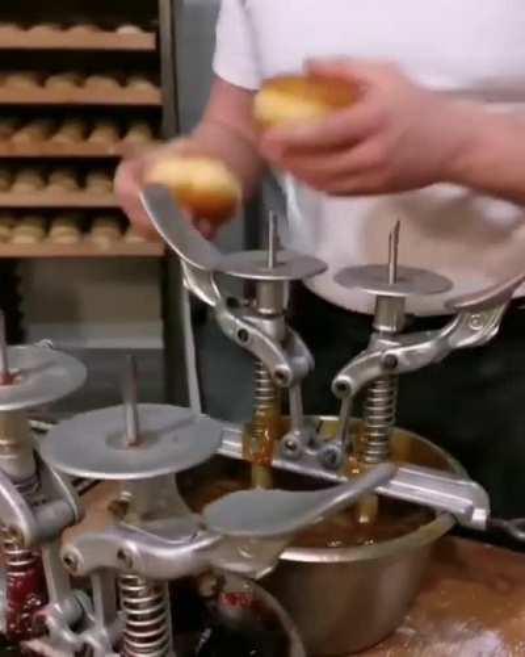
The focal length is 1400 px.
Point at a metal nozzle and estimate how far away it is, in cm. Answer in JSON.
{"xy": [130, 402], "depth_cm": 80.1}
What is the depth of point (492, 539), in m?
1.13
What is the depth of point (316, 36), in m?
1.16
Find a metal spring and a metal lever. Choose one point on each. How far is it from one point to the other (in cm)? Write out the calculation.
Metal spring: at (378, 419), depth ~ 99.3 cm
Metal lever: at (222, 538), depth ~ 75.2 cm
Gap across the image ~ 11.5 cm
Depth gap = 99.3 - 75.2 = 24.1 cm
Distance = sqrt(gap across the image**2 + depth gap**2) = sqrt(11.5**2 + 24.1**2) = 26.7 cm
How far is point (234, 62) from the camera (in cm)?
128.5
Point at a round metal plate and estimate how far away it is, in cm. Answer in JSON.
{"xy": [131, 463], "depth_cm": 76.4}
